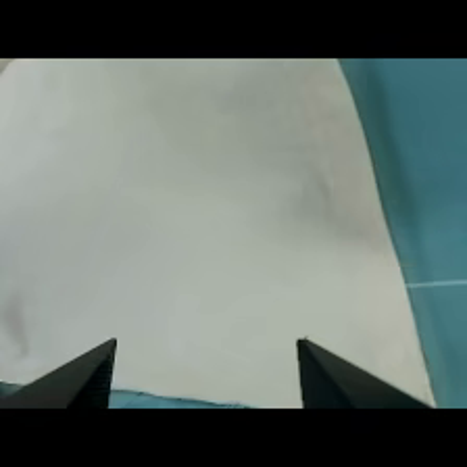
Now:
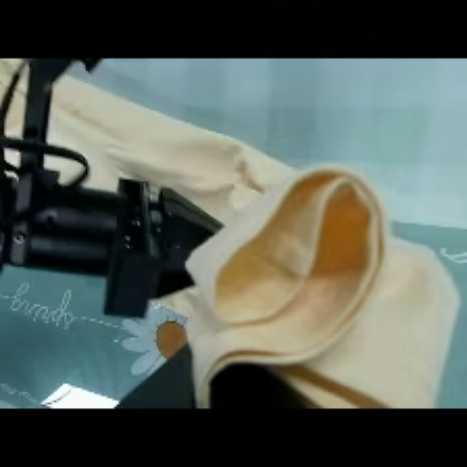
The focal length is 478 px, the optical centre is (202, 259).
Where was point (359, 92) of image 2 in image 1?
out of view
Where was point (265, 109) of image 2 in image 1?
out of view
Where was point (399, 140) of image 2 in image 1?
out of view
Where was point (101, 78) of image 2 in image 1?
out of view
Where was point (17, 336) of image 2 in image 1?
out of view
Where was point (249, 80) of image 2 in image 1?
out of view
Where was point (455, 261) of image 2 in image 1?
out of view
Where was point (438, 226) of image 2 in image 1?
out of view
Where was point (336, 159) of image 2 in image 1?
out of view
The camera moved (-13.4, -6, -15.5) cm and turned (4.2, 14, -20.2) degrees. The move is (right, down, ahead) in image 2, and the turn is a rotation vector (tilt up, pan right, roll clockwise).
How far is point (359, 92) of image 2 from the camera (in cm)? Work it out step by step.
In image 1: out of view, so can't triangulate
Depth ~ 36.2 cm
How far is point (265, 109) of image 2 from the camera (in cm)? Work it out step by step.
In image 1: out of view, so can't triangulate
Depth ~ 39.8 cm
